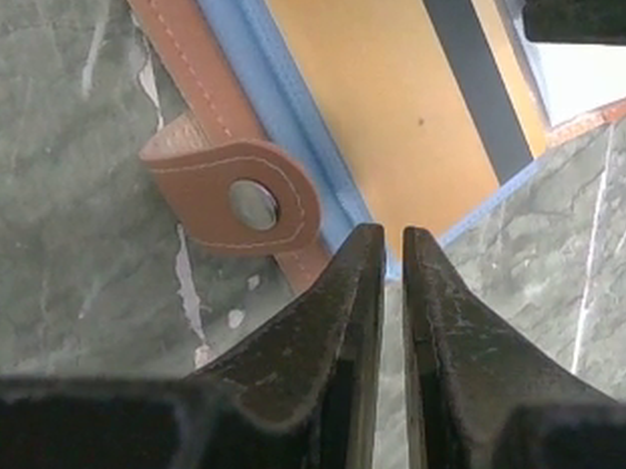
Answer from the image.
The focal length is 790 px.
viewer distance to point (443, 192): 18.8 centimeters
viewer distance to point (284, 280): 18.5 centimeters
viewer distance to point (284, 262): 18.1 centimeters
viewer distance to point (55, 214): 15.7 centimeters
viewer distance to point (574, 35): 17.5 centimeters
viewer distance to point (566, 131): 22.1 centimeters
